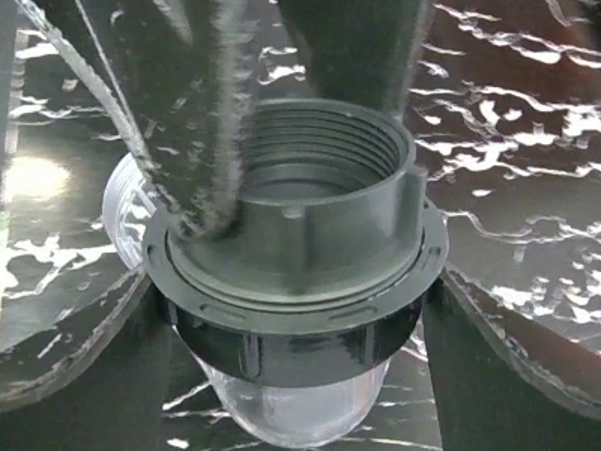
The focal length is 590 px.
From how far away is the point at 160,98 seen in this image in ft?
0.309

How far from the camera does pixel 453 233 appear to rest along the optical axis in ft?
1.249

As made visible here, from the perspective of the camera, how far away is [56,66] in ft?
1.065

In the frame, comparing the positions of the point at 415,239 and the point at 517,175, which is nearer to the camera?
the point at 415,239

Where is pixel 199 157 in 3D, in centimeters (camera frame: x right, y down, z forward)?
(-1.7, -1.1, 9.6)

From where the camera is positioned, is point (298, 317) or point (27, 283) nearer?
point (298, 317)

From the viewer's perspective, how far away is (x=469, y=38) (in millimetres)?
420

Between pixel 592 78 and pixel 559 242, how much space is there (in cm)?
14.3

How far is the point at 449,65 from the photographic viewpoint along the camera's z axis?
40.9 cm

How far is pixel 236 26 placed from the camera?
8.1 centimetres

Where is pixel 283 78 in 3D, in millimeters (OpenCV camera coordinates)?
(-11, -92, 365)

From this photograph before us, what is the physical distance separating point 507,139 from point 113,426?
0.370m

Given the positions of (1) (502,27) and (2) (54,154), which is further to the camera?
(1) (502,27)

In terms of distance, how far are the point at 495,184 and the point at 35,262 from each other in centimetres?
28.9

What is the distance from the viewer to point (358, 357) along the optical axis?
0.121 meters

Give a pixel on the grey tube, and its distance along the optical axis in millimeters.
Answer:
[329,200], 105 millimeters

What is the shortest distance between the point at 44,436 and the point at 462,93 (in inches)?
15.00

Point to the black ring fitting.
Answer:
(290, 331)

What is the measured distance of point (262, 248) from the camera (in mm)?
109
